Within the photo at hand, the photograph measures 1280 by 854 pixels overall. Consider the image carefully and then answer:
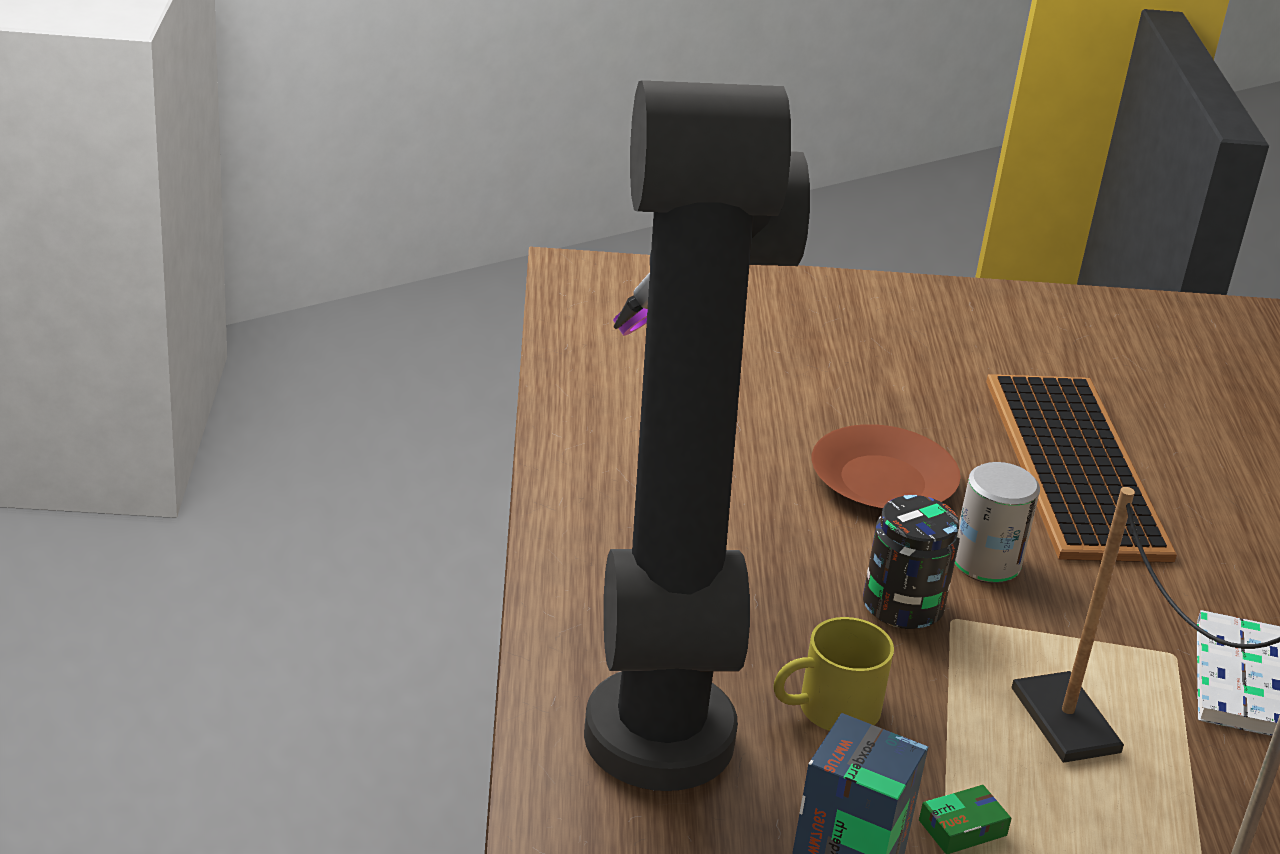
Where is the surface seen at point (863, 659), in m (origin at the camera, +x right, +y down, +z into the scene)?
(0.216, 0.225, 1.900)

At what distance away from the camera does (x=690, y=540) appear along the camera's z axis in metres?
1.678

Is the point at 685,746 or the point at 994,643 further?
the point at 994,643

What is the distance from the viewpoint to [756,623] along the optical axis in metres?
1.987

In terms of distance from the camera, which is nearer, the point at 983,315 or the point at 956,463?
the point at 956,463

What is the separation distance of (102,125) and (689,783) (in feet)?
6.004

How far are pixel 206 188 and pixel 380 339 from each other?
0.617m

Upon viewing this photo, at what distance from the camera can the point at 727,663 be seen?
1.720 metres

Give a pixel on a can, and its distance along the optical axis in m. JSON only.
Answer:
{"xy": [996, 521], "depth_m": 2.030}

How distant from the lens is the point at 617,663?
5.603ft

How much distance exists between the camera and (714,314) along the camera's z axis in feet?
5.290

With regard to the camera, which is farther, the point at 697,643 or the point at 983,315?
the point at 983,315

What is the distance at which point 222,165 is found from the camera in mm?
3948

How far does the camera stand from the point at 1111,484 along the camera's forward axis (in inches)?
87.57

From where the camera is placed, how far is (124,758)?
305.3 cm

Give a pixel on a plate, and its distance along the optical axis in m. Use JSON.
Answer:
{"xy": [884, 464], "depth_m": 2.241}

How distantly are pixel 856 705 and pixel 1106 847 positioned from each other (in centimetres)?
25.7

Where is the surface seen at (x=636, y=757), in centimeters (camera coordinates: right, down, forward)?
(-0.3, 29.5, 175.8)

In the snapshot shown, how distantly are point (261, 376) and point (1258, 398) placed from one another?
218.6 cm
